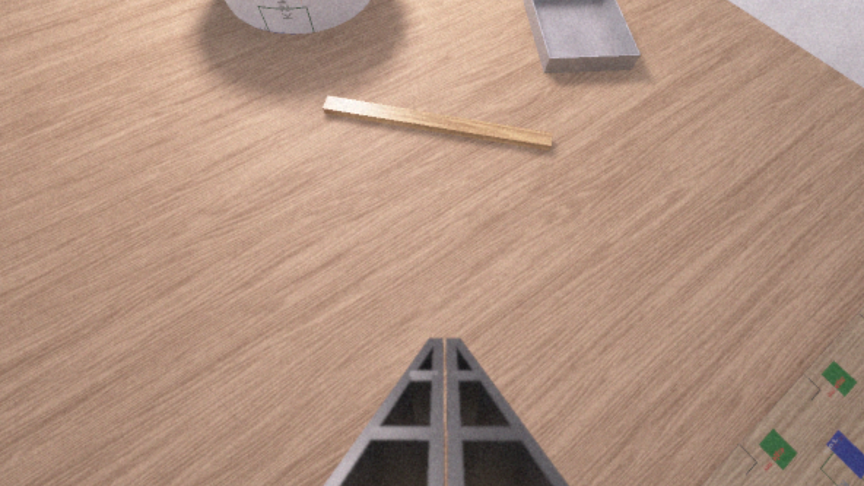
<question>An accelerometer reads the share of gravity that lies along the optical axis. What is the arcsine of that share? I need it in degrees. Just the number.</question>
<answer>65</answer>
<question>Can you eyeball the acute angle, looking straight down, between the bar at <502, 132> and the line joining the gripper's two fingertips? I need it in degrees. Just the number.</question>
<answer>10</answer>
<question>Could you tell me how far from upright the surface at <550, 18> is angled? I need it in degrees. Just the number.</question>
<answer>90</answer>
